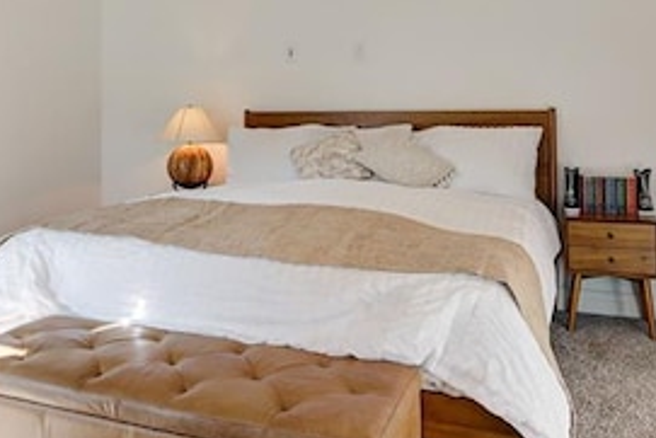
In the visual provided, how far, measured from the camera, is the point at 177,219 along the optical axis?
2.49 m

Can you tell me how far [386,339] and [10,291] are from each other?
1435mm

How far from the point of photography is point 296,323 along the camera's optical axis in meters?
2.02

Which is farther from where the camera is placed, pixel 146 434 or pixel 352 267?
pixel 352 267

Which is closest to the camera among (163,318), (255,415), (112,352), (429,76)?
(255,415)

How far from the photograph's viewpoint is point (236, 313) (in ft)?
6.90

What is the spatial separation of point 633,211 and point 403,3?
179 cm

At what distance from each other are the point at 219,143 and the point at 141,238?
2.21m

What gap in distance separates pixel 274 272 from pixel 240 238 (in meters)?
0.25

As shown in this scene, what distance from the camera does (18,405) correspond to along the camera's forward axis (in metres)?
1.76

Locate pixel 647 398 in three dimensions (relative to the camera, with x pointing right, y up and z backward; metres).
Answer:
(1.26, -0.68, -2.67)

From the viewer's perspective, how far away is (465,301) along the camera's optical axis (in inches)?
73.3

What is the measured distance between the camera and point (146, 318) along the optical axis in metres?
2.22

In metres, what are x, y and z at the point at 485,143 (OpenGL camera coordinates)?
(0.85, 0.43, -3.43)

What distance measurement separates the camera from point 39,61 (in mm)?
4235

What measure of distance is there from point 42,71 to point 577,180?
3.53 metres

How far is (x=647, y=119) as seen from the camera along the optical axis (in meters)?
3.49

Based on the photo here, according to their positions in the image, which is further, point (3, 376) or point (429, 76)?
point (429, 76)

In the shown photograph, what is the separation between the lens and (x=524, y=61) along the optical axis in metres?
3.66

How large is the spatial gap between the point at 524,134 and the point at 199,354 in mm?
2305

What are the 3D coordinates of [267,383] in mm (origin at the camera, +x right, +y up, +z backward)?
(-153, -395, -1666)

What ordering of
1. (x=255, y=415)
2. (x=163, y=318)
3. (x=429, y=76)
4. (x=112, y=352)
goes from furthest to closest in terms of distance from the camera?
(x=429, y=76) > (x=163, y=318) > (x=112, y=352) > (x=255, y=415)

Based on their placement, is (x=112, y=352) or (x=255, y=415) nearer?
(x=255, y=415)
